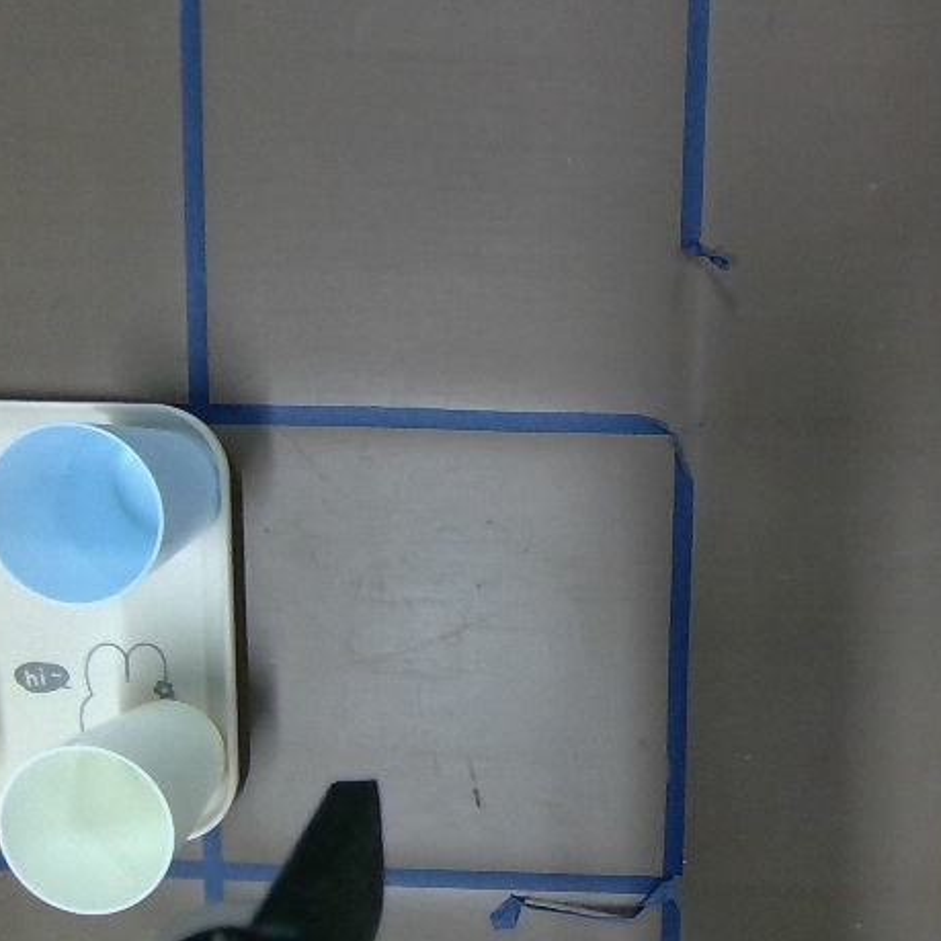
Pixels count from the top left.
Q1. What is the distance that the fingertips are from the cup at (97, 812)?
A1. 42.3 cm

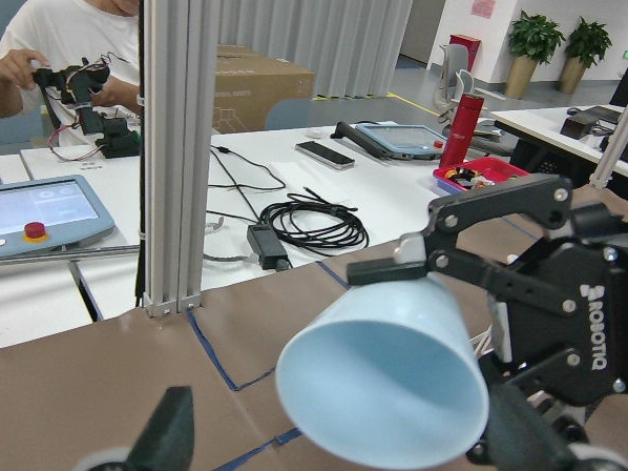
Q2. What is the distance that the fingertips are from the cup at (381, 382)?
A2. 7.7 cm

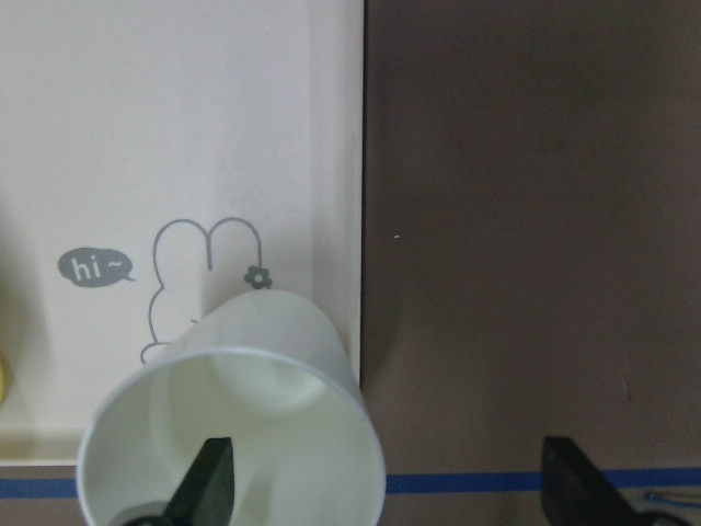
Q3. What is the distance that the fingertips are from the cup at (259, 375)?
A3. 7.6 cm

